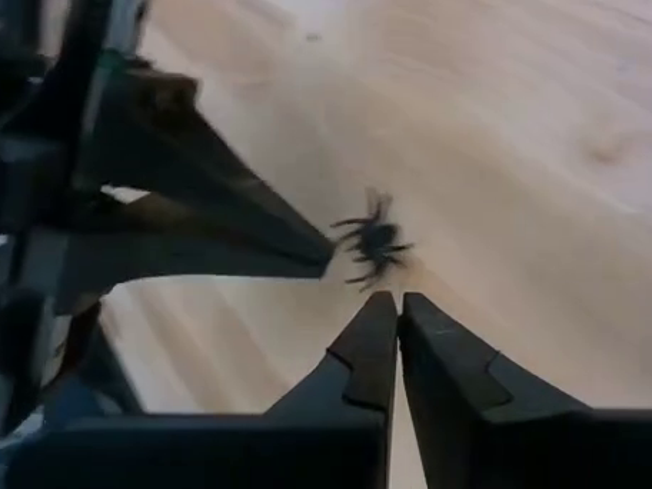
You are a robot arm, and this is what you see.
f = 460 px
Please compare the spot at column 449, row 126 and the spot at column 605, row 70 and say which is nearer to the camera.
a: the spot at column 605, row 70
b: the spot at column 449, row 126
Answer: a: the spot at column 605, row 70
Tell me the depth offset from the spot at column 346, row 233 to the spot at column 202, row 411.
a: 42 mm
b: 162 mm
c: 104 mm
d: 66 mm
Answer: c: 104 mm
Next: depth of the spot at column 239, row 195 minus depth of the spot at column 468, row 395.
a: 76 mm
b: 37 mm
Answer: a: 76 mm
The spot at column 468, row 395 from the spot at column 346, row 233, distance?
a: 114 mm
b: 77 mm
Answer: a: 114 mm
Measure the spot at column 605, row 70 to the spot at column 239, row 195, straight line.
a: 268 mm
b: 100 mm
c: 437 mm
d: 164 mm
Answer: b: 100 mm
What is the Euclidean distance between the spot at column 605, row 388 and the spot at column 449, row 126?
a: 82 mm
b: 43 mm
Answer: a: 82 mm
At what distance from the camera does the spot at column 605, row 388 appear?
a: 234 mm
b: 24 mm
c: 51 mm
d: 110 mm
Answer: d: 110 mm
